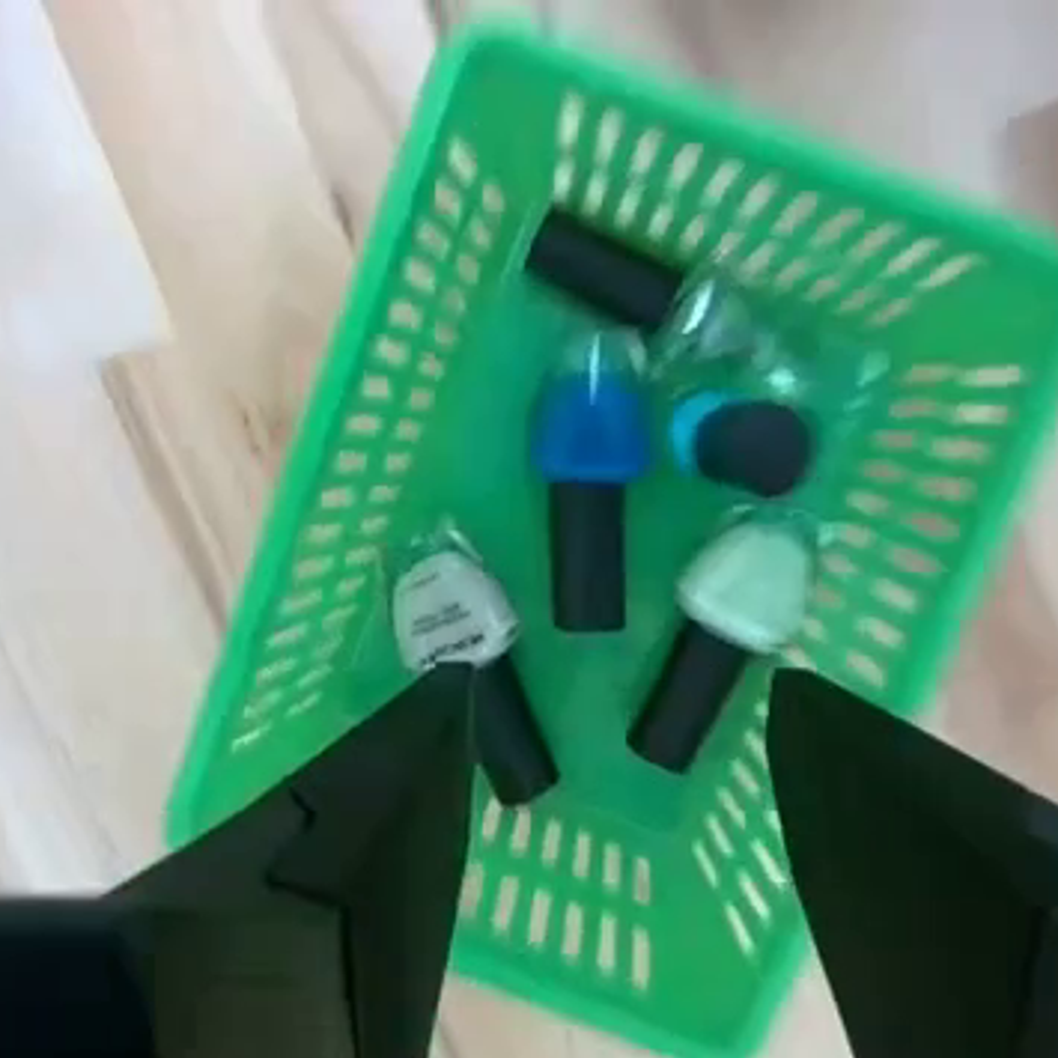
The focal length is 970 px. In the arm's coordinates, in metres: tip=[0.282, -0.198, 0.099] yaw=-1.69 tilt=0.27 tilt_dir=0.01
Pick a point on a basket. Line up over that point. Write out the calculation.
Basket: at (615, 692)
Spot straight below the gripper: (597, 586)
Gap right in the image ≈ 0.004 m
Gap up in the image ≈ -0.027 m
Image right, in the arm's axes = (cos(yaw), sin(yaw)) = (cos(-1.69), sin(-1.69)) = (-0.119, -0.993)
Image up, in the arm's axes = (-sin(yaw), cos(yaw)) = (0.993, -0.119)
Move = gap right · image right + gap up · image up = 0.004 · (-0.119, -0.993) + (-0.027) · (0.993, -0.119) = (-0.027, -0.001) m
Target = tip + move = (0.282, -0.198) + (-0.027, -0.001) = (0.255, -0.199) m
Length of the move = √((-0.027)² + (-0.001)²) = 0.027 m
Lined up to begin with (within 0.02 m)? 0.027 ≥ 0.02, so no
